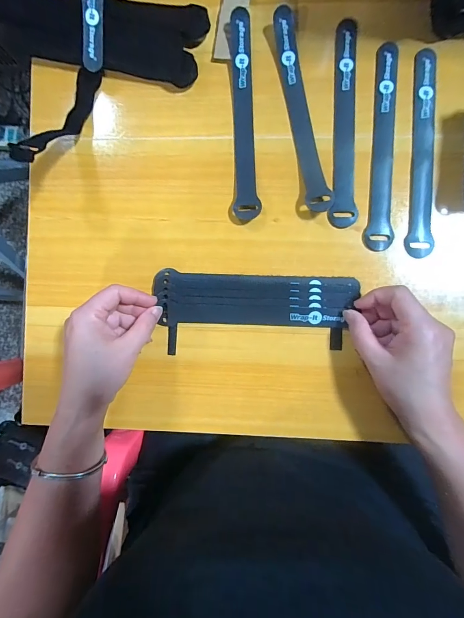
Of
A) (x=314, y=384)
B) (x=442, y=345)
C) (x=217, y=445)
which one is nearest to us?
(x=442, y=345)

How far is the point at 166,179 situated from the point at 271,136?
118mm

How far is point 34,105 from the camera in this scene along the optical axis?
0.355 metres

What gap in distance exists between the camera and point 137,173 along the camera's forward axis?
34.1 cm

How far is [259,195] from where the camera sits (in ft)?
1.069

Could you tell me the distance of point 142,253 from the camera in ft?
1.094

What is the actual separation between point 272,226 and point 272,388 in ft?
0.536

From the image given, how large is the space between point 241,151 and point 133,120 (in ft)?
0.402

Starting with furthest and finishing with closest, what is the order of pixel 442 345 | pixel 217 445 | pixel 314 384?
pixel 217 445
pixel 314 384
pixel 442 345

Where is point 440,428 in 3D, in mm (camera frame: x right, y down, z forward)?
(164, 94, 252)

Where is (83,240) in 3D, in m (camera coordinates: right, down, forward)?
(-0.155, -0.072, 0.333)

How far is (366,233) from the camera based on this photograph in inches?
12.51

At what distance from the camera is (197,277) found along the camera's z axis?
1.067 ft

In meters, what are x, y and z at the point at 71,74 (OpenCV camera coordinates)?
(-0.179, -0.262, 0.359)

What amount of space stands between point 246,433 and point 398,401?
0.146 metres

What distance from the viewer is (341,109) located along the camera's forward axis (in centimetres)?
32.9

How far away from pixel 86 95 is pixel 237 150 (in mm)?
176

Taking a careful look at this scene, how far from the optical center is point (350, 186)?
32.0 centimetres

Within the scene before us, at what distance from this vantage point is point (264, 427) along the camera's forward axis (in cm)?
32.3

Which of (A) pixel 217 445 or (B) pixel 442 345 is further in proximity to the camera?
(A) pixel 217 445

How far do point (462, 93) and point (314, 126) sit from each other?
15.4 cm

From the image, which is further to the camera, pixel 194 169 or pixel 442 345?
pixel 194 169

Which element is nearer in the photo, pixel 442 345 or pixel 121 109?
pixel 442 345
